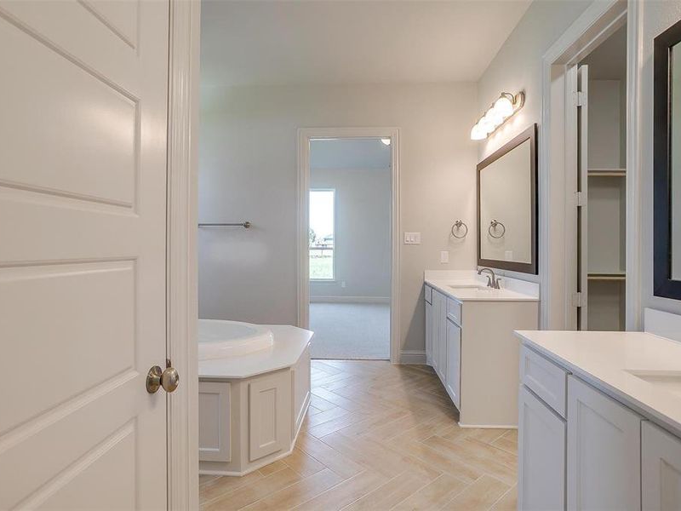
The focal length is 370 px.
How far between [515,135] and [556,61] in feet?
2.08

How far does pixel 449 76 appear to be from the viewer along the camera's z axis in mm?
3550

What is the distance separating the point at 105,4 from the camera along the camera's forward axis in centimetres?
69

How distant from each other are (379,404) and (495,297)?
1.13 m

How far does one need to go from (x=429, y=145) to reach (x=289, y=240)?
5.50ft

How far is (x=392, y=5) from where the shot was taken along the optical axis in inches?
99.9

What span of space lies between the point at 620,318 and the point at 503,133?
5.54ft

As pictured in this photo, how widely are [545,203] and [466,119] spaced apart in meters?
1.68

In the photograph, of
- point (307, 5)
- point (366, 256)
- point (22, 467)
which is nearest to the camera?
point (22, 467)

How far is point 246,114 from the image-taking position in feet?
12.4

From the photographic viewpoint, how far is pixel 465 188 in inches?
145

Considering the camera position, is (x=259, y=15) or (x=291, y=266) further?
(x=291, y=266)

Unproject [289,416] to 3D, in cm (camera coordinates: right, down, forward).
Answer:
(-29, 91, 208)

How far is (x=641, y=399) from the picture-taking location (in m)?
0.81

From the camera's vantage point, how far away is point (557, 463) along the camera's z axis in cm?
115

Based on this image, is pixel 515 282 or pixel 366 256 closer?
pixel 515 282

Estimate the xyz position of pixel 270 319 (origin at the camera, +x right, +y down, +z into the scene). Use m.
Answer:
(-0.72, 0.66, 3.79)

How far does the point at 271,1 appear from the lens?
2501 millimetres

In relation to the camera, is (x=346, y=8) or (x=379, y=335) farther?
(x=379, y=335)

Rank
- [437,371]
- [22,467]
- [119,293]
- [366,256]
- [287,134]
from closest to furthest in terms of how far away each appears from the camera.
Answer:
[22,467]
[119,293]
[437,371]
[287,134]
[366,256]

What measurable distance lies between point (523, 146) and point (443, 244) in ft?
4.20

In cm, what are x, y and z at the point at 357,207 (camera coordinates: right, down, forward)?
(36, -100, 778)

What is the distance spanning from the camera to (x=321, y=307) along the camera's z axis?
725 cm
